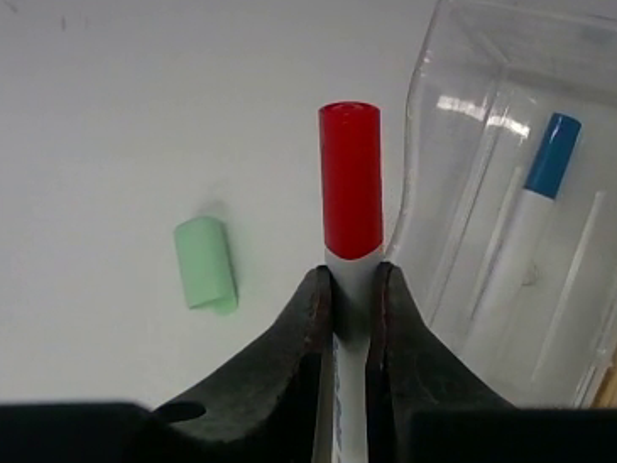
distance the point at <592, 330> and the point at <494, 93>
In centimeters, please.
9.8 centimetres.
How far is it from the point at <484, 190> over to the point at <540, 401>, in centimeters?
8.1 centimetres.
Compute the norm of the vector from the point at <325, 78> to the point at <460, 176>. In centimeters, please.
8.1 centimetres.
